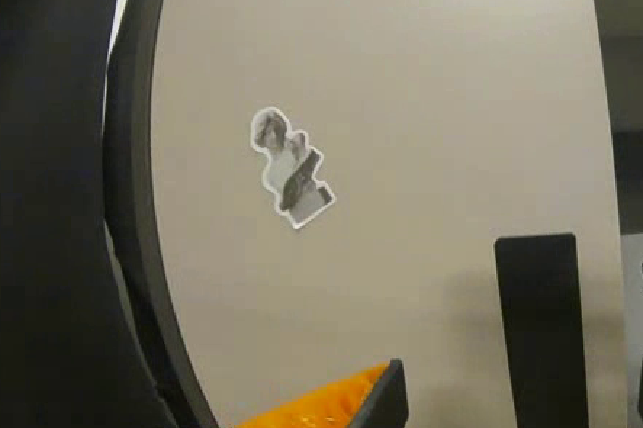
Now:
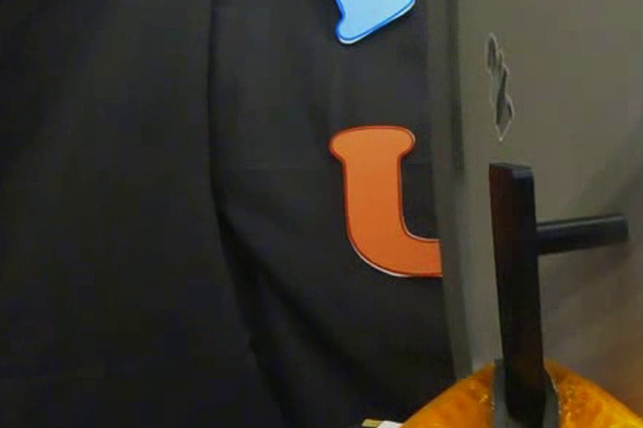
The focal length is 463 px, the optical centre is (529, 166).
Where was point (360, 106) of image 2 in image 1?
hidden
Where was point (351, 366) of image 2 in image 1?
hidden
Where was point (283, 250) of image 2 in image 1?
hidden
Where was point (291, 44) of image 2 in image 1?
hidden
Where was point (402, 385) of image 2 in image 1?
out of view
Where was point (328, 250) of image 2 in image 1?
hidden
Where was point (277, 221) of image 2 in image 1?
hidden
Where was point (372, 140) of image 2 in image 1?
hidden
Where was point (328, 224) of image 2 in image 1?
hidden
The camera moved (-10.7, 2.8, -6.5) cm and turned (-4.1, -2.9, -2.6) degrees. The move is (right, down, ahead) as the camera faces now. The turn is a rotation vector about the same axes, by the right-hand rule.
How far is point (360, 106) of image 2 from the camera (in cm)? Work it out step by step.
In image 1: hidden, so can't triangulate
Estimated depth ≈ 73.6 cm
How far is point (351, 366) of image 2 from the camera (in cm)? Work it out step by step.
In image 1: hidden, so can't triangulate
Estimated depth ≈ 75.6 cm
